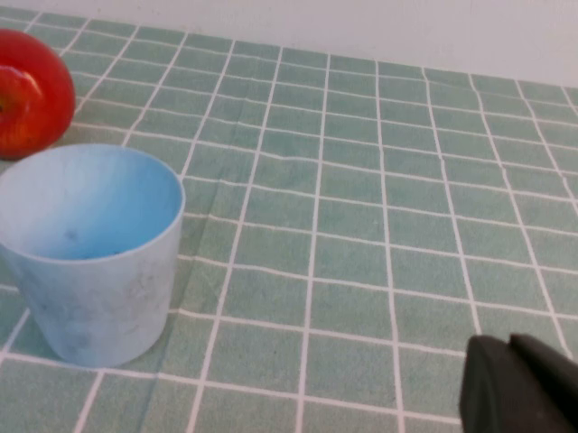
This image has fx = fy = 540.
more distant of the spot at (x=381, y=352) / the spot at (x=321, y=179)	The spot at (x=321, y=179).
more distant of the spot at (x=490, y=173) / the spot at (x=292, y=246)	The spot at (x=490, y=173).
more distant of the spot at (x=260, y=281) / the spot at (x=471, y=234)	The spot at (x=471, y=234).
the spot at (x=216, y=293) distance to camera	30.7 cm.
